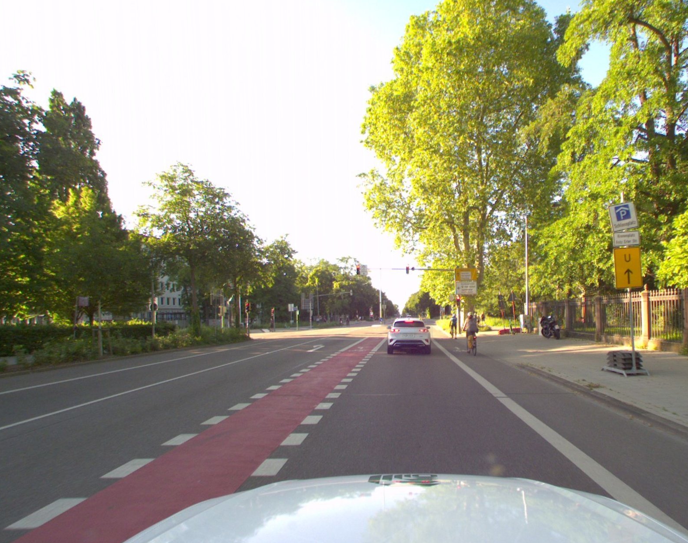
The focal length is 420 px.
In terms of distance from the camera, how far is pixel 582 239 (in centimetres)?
1850

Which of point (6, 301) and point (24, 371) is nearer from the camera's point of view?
point (24, 371)

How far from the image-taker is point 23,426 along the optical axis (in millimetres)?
6762

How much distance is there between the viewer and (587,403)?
664cm

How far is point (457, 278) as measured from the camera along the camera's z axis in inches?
1344

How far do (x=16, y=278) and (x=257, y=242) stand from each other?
1405 centimetres

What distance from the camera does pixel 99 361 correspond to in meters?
18.7

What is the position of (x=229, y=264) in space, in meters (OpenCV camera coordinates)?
(-7.27, -0.30, 29.12)

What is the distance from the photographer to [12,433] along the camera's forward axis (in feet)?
20.7

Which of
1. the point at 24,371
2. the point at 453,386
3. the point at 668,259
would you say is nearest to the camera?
the point at 453,386

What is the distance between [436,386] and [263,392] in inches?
143

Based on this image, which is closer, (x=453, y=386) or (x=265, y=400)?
(x=265, y=400)

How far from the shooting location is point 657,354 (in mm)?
11505

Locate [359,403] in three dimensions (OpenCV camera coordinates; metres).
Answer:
(0.31, 2.29, 7.22)

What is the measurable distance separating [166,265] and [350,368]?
61.9ft

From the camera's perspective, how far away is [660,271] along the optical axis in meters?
10.2

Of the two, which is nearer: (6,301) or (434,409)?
(434,409)

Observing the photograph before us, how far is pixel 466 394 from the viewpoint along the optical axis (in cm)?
772

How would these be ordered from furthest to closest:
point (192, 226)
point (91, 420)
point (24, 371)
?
point (192, 226), point (24, 371), point (91, 420)

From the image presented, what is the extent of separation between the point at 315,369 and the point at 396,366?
242 centimetres

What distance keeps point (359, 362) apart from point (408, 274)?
21.9m

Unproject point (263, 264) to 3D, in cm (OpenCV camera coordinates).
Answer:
(-618, -47, 3563)

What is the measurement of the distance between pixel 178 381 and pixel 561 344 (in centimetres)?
1471
